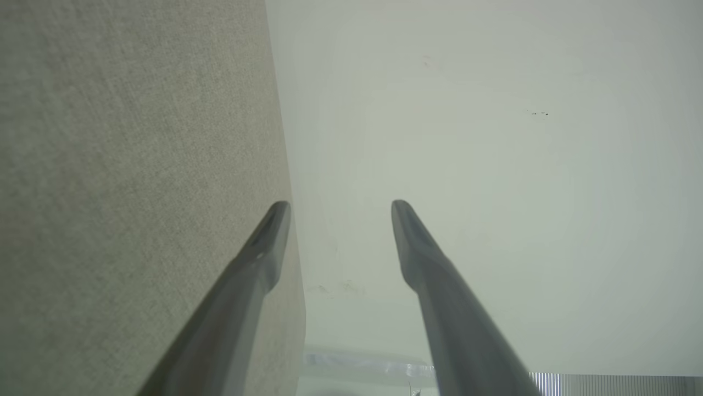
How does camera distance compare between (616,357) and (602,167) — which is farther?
(616,357)

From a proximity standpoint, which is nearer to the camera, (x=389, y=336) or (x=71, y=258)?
(x=71, y=258)

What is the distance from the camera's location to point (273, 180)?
1.104ft

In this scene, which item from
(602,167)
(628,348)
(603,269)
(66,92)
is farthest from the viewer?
(628,348)

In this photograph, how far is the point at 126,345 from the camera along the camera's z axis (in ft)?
0.463

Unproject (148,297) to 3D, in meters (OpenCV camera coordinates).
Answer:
(-0.117, 0.063, 0.153)

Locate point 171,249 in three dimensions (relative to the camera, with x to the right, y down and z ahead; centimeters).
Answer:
(-11.2, 3.8, 16.7)

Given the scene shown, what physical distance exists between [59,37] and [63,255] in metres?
0.090

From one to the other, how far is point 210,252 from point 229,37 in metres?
0.177

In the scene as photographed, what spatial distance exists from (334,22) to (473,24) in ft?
0.837

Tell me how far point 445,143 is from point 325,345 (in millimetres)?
991

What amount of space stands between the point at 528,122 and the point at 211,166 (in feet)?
2.038

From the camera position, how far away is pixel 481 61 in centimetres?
50.8

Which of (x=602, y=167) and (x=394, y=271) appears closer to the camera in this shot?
(x=602, y=167)

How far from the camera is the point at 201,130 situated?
191 millimetres

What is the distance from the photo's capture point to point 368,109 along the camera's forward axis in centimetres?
57.7

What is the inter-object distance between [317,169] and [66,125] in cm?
56.8

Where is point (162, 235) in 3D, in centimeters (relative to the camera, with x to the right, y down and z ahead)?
(-11.2, 2.7, 16.0)

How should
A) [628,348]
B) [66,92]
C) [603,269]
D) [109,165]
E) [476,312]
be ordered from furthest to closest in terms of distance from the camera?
[628,348]
[603,269]
[109,165]
[66,92]
[476,312]

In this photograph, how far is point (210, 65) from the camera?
198 mm

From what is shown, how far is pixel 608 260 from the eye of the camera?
0.759 metres

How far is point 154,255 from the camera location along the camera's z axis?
15.5 centimetres

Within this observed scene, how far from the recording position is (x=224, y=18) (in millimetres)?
214
